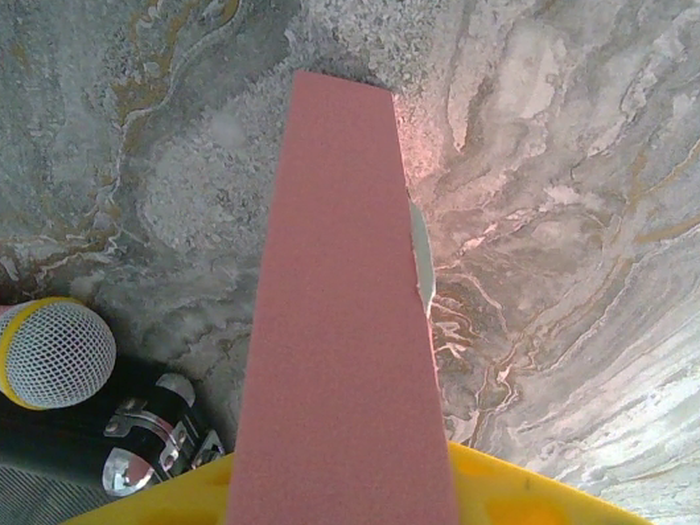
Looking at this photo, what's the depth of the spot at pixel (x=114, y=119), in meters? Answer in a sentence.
The spot at pixel (x=114, y=119) lies at roughly 0.177 m from the camera.
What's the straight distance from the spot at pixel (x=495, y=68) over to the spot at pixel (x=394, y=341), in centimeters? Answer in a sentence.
Taking depth into account, the spot at pixel (x=495, y=68) and the spot at pixel (x=394, y=341) are 8.8 cm apart.
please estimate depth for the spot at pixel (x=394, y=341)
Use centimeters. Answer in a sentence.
The camera is separated from the spot at pixel (x=394, y=341) by 8.3 cm.
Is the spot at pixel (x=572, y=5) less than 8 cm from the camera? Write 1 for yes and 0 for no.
0
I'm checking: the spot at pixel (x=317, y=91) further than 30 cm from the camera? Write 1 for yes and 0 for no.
0
